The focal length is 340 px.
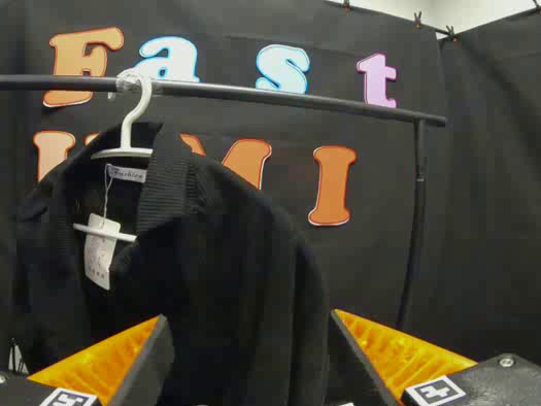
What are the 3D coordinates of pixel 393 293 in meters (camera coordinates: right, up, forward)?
(0.539, -0.458, 1.337)

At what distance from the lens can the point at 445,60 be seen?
140.9 centimetres

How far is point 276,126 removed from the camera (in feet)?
3.680

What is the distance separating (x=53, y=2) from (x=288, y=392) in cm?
153.0

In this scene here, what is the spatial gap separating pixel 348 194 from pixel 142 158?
1.006 metres

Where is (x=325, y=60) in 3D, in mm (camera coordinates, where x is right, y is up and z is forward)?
(229, 635, 1187)

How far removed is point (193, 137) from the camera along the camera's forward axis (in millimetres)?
1039

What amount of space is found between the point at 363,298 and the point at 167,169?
1.223 meters

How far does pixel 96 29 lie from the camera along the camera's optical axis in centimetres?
94.4

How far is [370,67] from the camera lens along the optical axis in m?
1.246

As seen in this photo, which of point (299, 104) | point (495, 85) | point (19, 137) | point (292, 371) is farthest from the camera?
point (495, 85)

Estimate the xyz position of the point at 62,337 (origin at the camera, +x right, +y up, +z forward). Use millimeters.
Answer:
(-240, -193, 308)

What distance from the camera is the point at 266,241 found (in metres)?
0.269

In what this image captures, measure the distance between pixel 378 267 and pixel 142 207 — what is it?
1214 mm

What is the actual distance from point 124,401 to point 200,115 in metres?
1.070

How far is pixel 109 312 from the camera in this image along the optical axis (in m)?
0.351

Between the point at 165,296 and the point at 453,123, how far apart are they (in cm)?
156.0

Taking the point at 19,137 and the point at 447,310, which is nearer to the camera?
the point at 19,137

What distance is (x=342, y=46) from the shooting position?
4.004 ft

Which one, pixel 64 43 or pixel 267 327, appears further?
pixel 64 43

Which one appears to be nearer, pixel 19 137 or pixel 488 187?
pixel 19 137

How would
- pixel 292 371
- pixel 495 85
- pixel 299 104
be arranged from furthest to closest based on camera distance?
pixel 495 85
pixel 299 104
pixel 292 371

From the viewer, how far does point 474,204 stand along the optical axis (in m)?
1.269
